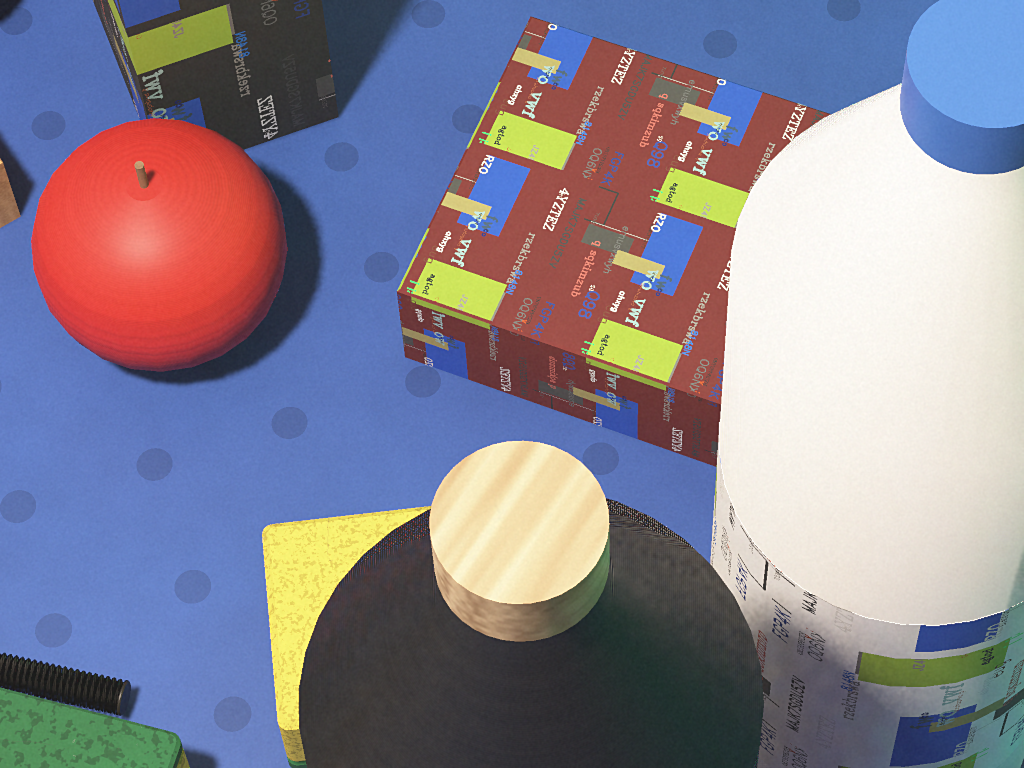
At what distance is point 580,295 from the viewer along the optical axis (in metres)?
0.851

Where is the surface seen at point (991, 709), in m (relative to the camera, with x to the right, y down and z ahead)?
(0.113, 0.077, 0.737)

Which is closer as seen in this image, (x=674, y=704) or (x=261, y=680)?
(x=674, y=704)

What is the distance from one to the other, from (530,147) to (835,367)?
279 millimetres

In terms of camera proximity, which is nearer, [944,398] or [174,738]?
[944,398]

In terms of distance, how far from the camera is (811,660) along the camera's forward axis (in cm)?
71.4

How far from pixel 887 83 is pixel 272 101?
0.182 m

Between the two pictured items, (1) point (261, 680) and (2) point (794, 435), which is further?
(1) point (261, 680)

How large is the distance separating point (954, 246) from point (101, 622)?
1.136ft

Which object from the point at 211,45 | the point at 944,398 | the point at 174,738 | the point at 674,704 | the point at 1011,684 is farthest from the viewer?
the point at 211,45

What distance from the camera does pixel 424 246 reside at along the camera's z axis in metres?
0.860

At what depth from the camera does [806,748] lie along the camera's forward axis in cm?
76.1

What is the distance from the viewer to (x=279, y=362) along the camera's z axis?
2.919 ft

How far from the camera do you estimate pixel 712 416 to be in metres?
0.844

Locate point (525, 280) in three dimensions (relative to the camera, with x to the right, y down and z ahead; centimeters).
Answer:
(0.4, -2.8, 85.4)

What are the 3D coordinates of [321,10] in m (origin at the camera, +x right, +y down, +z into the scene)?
(-0.053, -0.105, 0.876)

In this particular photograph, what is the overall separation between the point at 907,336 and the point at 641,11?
1.188 ft

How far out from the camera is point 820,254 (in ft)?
1.979

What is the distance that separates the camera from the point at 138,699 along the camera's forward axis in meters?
0.843

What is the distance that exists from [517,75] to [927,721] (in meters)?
0.245

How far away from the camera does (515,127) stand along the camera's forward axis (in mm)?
877

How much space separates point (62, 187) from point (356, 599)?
300 millimetres

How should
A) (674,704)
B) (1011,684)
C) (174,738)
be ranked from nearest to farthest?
(674,704), (1011,684), (174,738)
